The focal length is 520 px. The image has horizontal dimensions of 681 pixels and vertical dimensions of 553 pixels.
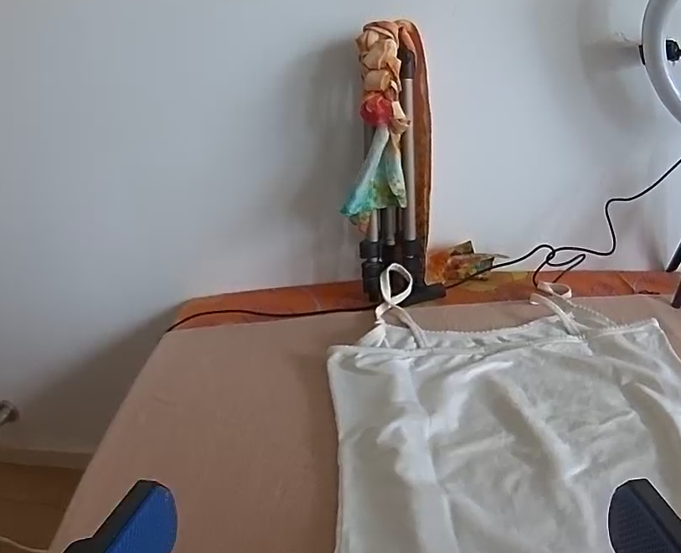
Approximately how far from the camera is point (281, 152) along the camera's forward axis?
64.1cm

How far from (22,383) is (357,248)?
0.662 metres

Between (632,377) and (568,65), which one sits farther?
(568,65)

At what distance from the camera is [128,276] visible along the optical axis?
0.716 metres

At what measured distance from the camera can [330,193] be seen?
0.663 m

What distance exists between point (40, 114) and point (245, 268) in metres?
0.386

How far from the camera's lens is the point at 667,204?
2.099 feet

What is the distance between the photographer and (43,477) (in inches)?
33.17

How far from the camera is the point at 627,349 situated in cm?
47.5

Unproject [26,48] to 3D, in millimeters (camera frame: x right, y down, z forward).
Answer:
(-452, -334, 582)

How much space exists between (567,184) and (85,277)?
706 mm

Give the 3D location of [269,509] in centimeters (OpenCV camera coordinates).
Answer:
(-5.6, 16.9, 34.8)

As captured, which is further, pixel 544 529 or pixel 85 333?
pixel 85 333

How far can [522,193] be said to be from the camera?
649 mm

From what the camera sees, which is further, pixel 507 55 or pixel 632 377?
pixel 507 55

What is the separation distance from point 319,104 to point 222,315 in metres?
0.291

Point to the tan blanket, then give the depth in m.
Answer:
(234, 413), 0.460 m

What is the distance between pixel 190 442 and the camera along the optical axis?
0.425m
